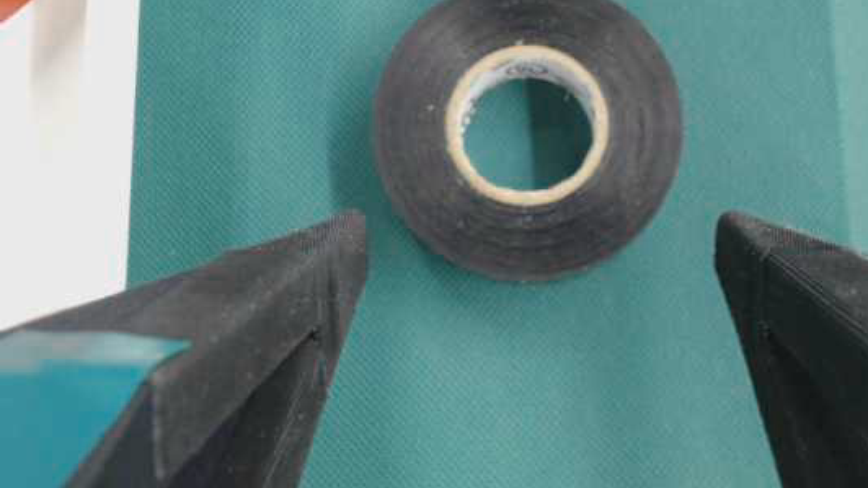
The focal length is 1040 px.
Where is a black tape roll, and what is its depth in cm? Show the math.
Pixel: (498, 31)
Edge pixels: (376, 128), (681, 128)
Apparent size = 681 − 376 = 305 px
Physical size ≈ 6.8 cm
Distance from the camera = focal length × physical size ÷ apparent size = 1040 × 6.8 ÷ 305 = 23.2 cm
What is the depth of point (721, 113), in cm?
25.1
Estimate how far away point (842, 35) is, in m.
0.254
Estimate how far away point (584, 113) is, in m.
0.252
